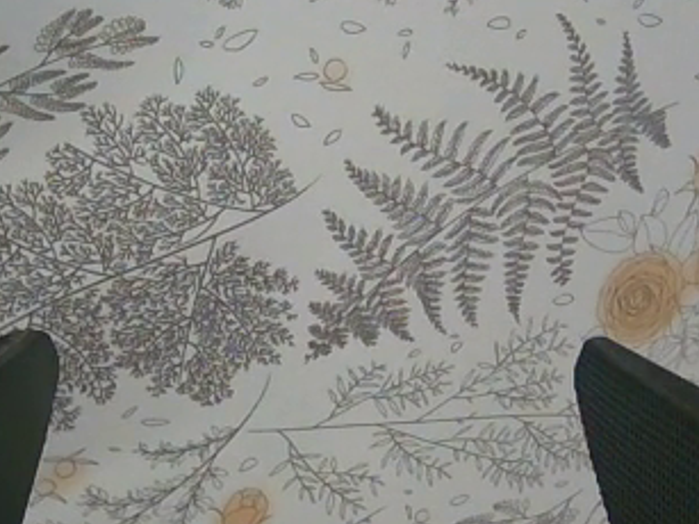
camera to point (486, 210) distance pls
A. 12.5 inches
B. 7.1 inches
A. 12.5 inches
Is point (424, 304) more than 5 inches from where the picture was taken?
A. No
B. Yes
B. Yes
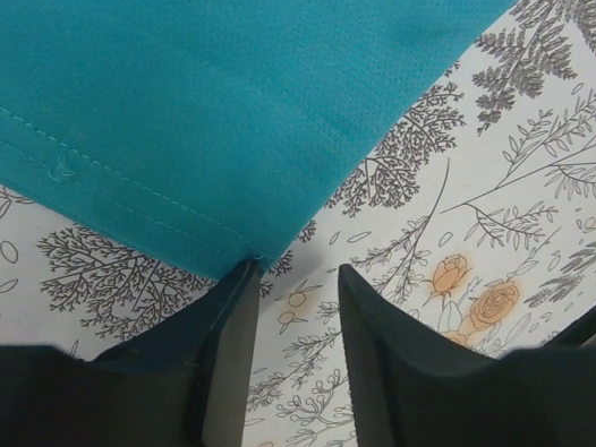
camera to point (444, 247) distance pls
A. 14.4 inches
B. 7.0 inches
B. 7.0 inches
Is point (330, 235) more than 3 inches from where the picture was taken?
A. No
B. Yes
B. Yes
